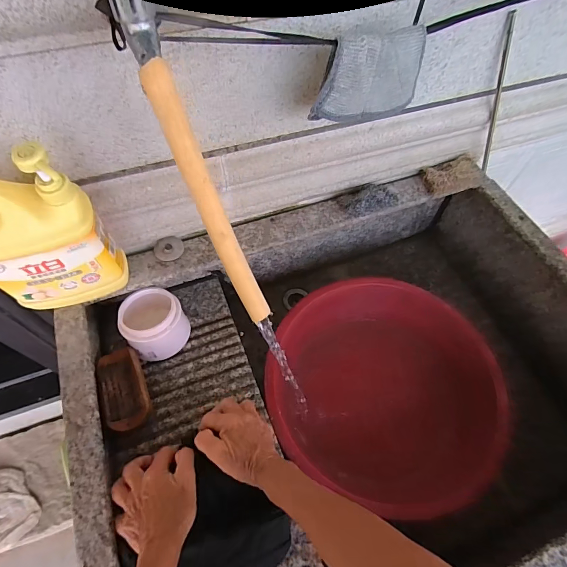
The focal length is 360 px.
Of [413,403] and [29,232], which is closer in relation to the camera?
[29,232]

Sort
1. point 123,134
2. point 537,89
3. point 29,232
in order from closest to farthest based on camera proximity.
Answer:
point 29,232 < point 123,134 < point 537,89

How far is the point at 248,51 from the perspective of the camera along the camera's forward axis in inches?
15.65

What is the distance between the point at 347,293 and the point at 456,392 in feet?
0.81

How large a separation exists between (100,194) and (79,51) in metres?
0.17

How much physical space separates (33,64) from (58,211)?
13.6cm

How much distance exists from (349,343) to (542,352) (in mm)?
368

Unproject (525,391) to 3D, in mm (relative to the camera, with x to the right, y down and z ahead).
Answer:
(493, 221, 732)

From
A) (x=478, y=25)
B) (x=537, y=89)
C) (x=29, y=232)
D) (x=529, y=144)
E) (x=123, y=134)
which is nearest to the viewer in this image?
(x=29, y=232)

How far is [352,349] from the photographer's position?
673 mm

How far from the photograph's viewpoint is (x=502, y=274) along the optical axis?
0.70m

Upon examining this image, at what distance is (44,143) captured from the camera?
398 mm

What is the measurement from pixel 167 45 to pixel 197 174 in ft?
0.57

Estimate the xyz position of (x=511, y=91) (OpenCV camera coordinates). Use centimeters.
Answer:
(37.4, -31.5, 59.0)

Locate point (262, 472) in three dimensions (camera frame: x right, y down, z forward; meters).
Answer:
(-0.022, 0.201, 0.381)

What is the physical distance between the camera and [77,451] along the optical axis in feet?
1.41

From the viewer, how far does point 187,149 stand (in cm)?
28.3

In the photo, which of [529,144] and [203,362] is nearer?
[203,362]

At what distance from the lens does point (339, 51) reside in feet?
1.20

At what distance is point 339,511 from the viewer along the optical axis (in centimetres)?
33.0

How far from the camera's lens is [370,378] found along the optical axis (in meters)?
0.66

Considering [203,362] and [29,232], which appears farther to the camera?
[203,362]

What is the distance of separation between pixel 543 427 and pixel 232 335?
0.62 meters
